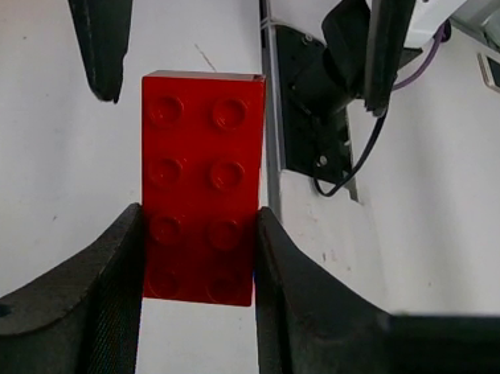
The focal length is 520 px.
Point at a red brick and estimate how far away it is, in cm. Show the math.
Location: (204, 183)
Edge pixels: (197, 302), (203, 77)
Span in the image = √((203 - 197)² + (302 - 77)²) = 225 px
Actual span ≈ 6.1 cm
Depth = focal length · actual span / span in the image = 520 · 6.1 / 225 = 14.1 cm
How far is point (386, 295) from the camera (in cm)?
53.2
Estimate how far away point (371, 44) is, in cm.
12.9
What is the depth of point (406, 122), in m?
0.695
